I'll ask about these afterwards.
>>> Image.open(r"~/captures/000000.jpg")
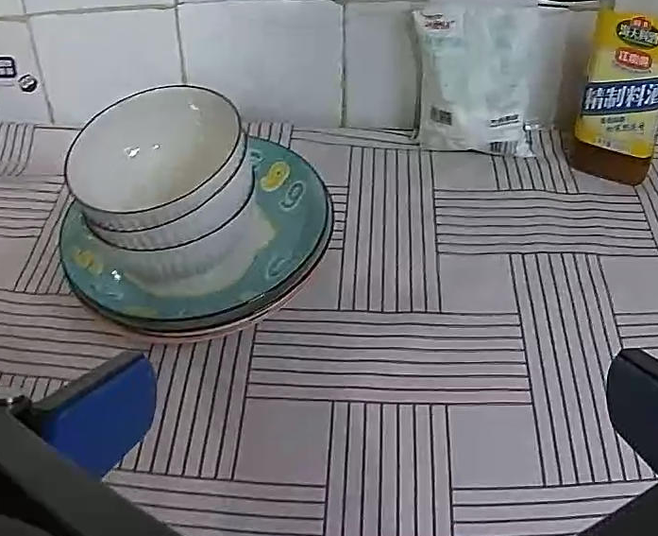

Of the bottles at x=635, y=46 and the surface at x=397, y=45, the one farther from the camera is the surface at x=397, y=45.
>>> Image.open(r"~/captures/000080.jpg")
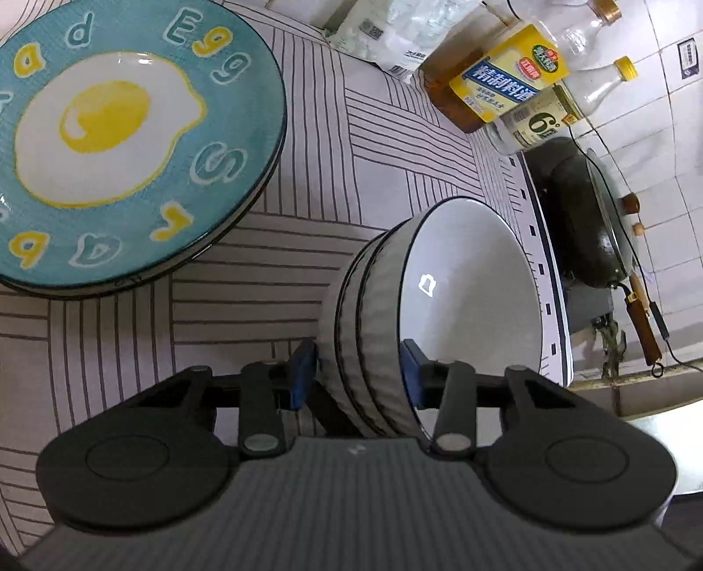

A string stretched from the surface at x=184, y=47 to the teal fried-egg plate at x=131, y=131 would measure 7.0 cm.
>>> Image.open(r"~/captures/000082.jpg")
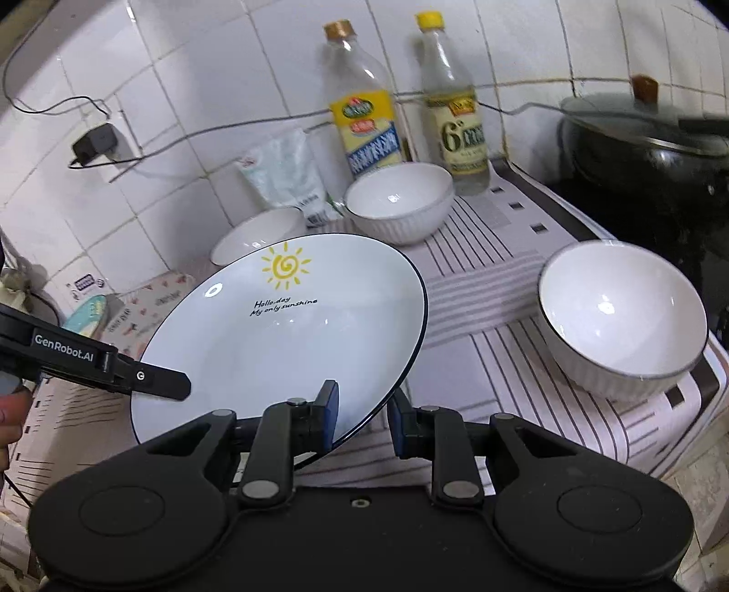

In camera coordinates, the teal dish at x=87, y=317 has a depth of 50.6 cm.
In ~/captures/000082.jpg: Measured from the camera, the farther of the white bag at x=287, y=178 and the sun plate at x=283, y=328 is the white bag.
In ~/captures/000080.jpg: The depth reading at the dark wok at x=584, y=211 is 43.6 cm.
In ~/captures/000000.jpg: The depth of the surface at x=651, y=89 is 52.2 cm.
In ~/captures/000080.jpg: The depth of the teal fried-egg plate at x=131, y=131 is 13.3 cm.
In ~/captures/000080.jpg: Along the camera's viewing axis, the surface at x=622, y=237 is 42.9 cm out.
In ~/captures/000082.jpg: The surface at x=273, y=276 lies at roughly 24.5 cm from the camera.
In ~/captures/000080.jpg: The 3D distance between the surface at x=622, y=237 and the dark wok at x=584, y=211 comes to 9.9 cm.
